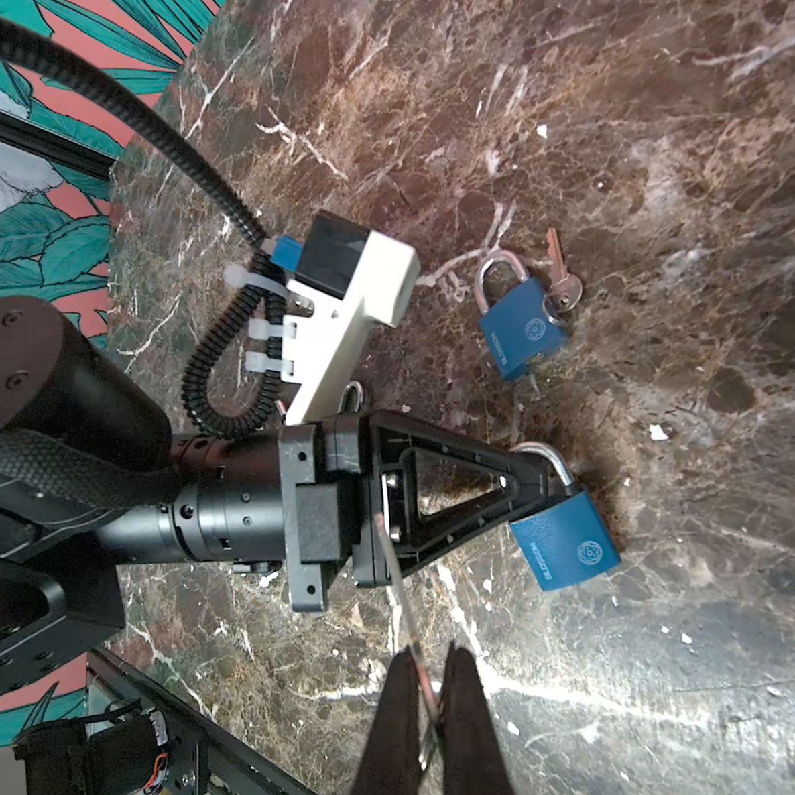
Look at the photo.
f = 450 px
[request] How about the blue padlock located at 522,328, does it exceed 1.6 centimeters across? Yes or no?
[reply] Yes
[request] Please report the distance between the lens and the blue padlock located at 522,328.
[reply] Close to 22.2 centimeters.
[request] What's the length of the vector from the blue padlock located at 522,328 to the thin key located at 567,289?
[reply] I'd say 2.8 centimeters.
